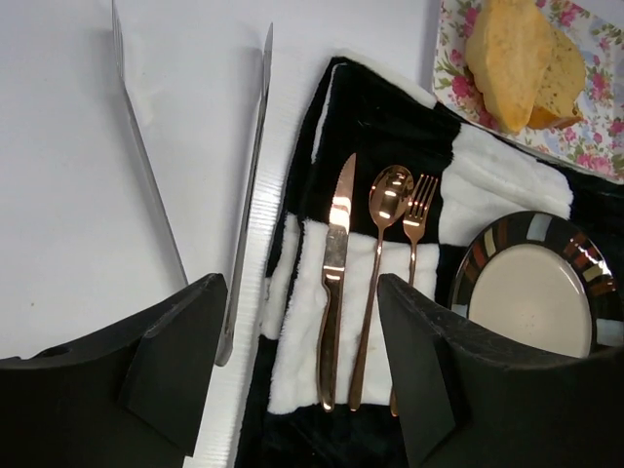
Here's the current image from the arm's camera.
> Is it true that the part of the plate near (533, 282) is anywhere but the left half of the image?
yes
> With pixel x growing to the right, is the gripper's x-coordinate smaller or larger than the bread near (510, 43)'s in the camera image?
smaller
